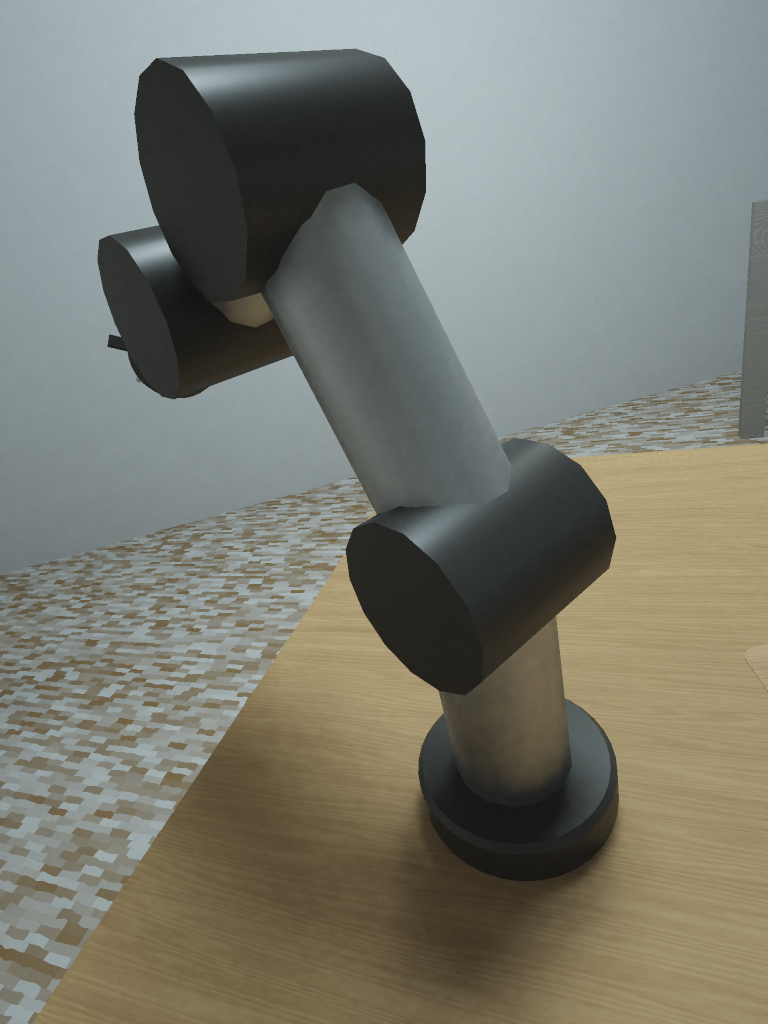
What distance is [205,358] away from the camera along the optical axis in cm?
35.9

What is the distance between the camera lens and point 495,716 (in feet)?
1.084

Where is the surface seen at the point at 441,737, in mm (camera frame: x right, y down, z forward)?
(43, 168, 427)

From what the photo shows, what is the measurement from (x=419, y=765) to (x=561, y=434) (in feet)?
10.198

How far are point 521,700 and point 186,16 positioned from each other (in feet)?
10.395

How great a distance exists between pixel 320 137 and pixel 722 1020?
465mm

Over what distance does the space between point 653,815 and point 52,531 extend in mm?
3513

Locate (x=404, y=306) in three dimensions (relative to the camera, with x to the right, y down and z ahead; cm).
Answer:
(1.0, -10.1, 28.2)

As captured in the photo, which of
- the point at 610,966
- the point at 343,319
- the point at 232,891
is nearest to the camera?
the point at 343,319

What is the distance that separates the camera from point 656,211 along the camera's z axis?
3.081 meters

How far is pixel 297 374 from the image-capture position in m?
3.108

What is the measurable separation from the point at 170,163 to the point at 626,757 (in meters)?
0.468

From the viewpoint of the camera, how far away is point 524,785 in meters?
0.357

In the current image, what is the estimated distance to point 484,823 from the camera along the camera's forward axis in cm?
36.1

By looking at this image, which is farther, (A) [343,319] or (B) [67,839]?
(B) [67,839]

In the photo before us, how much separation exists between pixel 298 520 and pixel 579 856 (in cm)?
276.4

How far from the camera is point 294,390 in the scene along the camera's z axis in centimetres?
314.1

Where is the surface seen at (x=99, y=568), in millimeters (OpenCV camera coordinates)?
(-1522, 302, 3068)

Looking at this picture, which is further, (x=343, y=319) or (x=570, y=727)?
(x=570, y=727)

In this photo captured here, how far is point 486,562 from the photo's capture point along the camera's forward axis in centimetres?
26.8

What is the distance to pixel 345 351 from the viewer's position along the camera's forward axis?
0.920ft

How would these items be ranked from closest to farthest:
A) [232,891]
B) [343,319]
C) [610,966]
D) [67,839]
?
[343,319], [610,966], [232,891], [67,839]

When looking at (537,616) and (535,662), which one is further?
(535,662)
